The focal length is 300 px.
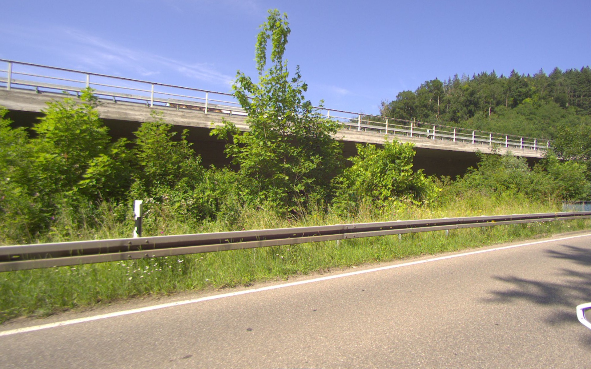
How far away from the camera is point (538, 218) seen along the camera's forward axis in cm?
1127

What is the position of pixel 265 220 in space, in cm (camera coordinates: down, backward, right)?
(86, -793, -85)

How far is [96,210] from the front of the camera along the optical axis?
280 inches

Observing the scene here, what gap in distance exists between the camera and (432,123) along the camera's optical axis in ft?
73.9

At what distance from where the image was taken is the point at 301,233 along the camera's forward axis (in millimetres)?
5865

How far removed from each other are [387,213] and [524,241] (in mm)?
3877

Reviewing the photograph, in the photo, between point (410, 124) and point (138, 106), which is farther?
point (410, 124)

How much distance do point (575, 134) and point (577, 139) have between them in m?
0.45

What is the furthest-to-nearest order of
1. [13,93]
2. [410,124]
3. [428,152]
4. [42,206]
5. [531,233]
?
1. [428,152]
2. [410,124]
3. [13,93]
4. [531,233]
5. [42,206]

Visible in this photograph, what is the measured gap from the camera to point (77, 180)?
7540mm

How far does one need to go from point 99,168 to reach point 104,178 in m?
1.57

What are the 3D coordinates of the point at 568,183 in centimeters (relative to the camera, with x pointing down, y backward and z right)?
(-19, -1814, 1619)

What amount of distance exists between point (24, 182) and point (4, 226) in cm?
115

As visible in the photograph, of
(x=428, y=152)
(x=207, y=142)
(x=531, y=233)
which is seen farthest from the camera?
(x=428, y=152)

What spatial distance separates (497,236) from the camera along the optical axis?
29.9 ft

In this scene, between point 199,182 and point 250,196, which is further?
point 250,196

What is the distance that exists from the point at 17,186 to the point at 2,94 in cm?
730

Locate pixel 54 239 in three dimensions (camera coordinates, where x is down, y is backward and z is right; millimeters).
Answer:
(999, -5963, -4796)

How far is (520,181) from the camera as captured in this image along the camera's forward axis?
17150mm

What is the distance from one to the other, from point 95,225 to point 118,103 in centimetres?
743

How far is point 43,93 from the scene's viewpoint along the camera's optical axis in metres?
11.4

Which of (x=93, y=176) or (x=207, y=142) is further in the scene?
(x=207, y=142)

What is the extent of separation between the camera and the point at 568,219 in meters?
12.5
